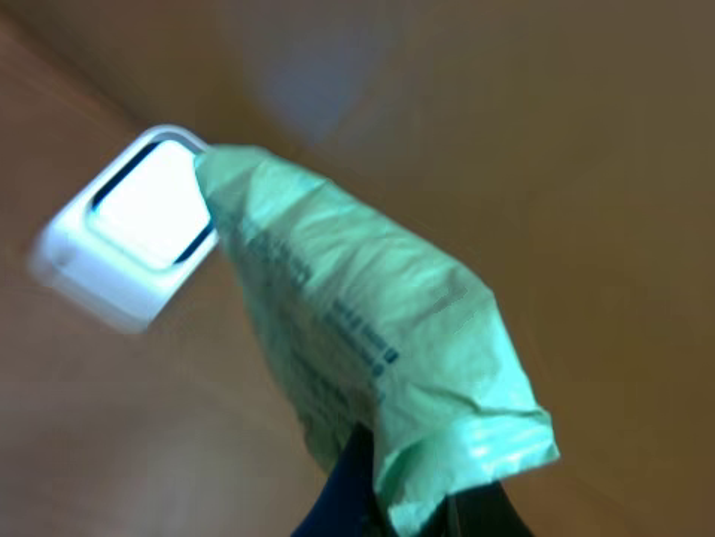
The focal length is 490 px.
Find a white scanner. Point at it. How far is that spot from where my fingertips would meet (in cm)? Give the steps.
Where the fingertips would meet: pixel (428, 444), depth ≈ 9.5 cm
White scanner: pixel (122, 224), depth ≈ 33.2 cm
Forward = object depth − fingertip depth = 33.2 − 9.5 = 23.7 cm
Right of the fingertips ≈ -21.2 cm
Down from the fingertips ≈ -6.4 cm
Distance = √(forward² + right² + down²) = √(23.7² + (-21.2)² + (-6.4)²) = 32.4 cm
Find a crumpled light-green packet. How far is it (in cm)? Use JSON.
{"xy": [359, 328], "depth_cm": 8.2}
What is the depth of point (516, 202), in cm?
35.5
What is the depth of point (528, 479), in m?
0.546
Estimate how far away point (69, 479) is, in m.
0.315
